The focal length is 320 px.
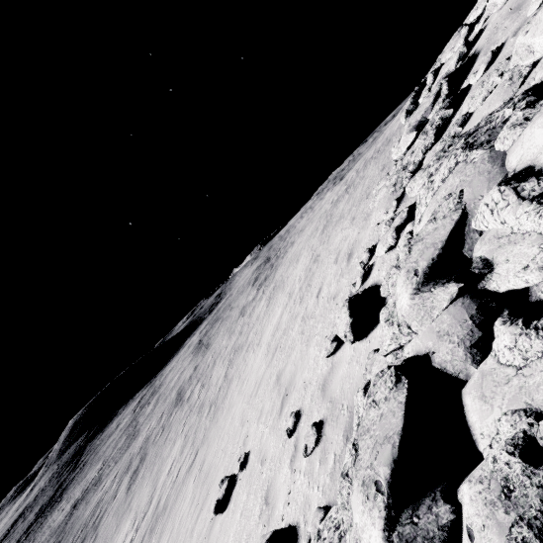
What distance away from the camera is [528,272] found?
2230 millimetres

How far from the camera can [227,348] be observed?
28.5 metres

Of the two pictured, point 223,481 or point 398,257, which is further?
point 223,481

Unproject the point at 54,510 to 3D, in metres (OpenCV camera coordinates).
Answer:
(-32.97, 36.53, 46.93)

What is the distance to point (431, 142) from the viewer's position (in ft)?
21.8

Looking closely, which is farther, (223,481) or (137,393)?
(137,393)

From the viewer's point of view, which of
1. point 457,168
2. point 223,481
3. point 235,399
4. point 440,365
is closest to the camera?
point 440,365

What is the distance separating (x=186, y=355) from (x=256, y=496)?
50730 millimetres

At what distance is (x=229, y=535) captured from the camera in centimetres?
653

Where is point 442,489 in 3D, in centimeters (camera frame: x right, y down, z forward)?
(104, 133, 184)

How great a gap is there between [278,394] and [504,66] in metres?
8.11

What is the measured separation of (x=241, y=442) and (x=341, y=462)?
7.04 m

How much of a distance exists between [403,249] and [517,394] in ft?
10.1

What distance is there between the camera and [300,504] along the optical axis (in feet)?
13.8

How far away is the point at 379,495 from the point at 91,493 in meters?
49.7

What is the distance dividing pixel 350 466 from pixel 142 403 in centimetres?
6262

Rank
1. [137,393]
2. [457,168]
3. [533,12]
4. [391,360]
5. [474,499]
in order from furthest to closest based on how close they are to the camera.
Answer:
1. [137,393]
2. [533,12]
3. [457,168]
4. [391,360]
5. [474,499]

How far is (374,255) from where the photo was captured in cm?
679

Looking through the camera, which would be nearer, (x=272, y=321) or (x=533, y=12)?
(x=533, y=12)

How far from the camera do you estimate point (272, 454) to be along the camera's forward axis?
6.50m

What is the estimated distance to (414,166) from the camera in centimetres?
685

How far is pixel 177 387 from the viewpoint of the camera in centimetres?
3971

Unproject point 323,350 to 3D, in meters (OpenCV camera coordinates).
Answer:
(1.13, 1.71, 6.71)
